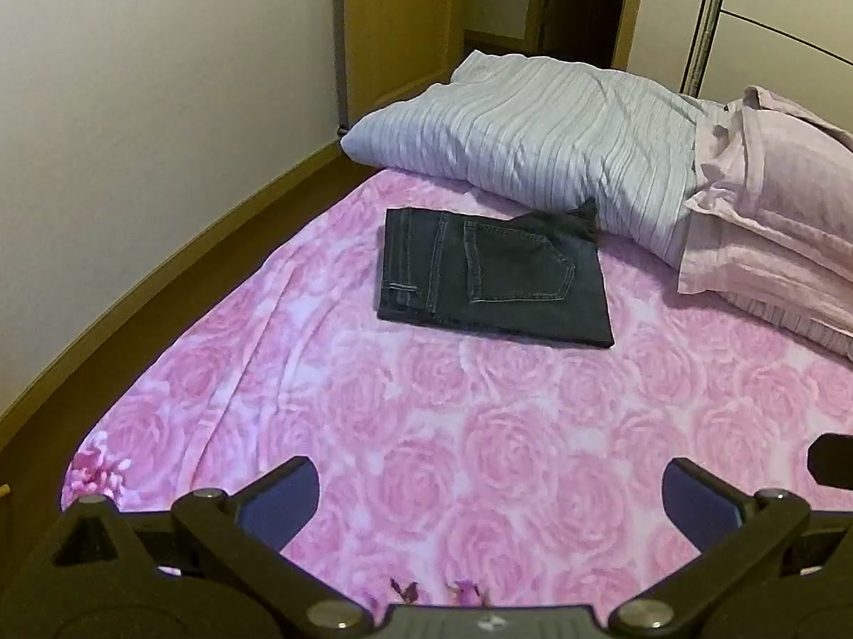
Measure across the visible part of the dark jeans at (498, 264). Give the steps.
Actual span ≈ 33.3 cm
Edge pixels: (382, 255), (601, 273)
Span in the image = √((601 - 382)² + (273 - 255)²) = 220 px
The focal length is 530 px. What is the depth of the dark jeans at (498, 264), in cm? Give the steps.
Distance from the camera = focal length × actual span / span in the image = 530 × 33.3 / 220 = 80.2 cm
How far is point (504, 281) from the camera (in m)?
0.769
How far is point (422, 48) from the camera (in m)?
2.006
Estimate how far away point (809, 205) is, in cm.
65.7
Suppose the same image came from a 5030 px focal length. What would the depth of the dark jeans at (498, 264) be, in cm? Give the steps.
Distance from the camera = focal length × actual span / span in the image = 5030 × 33.3 / 220 = 761.4 cm
